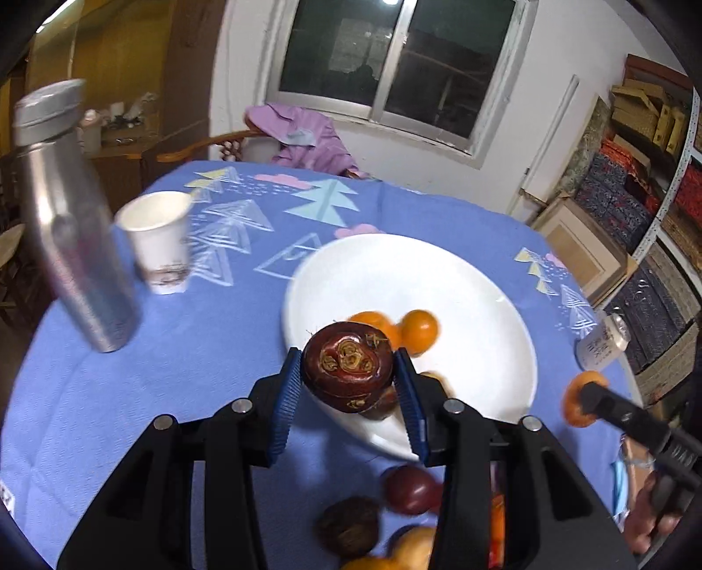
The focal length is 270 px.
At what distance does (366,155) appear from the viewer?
1190 mm

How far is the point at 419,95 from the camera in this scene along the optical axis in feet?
3.456

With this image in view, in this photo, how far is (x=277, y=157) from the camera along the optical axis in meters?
0.933

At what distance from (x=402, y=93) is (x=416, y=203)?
998 millimetres

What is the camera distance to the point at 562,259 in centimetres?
102.8

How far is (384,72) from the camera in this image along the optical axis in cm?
96.6

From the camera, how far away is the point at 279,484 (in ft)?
0.472

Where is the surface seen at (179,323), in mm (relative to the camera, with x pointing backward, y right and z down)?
(-210, -152, 32)

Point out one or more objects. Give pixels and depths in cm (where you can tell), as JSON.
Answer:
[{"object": "paper cup", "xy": [158, 241], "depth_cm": 18.3}, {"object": "dark red mangosteen", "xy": [347, 366], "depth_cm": 10.4}, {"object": "white plate", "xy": [460, 285], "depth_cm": 31.3}, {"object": "steel bottle", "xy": [70, 219]}]

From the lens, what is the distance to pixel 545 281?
16.09 inches

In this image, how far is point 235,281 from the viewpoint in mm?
261

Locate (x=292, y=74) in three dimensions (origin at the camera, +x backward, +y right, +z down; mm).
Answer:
(-1010, -269, -1067)

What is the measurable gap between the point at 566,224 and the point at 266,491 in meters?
1.582

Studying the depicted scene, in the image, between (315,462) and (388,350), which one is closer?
(388,350)

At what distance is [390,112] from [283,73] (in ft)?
1.928

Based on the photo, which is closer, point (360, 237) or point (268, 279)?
point (268, 279)

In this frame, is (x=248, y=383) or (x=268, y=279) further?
(x=268, y=279)

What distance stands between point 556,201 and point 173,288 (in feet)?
5.541
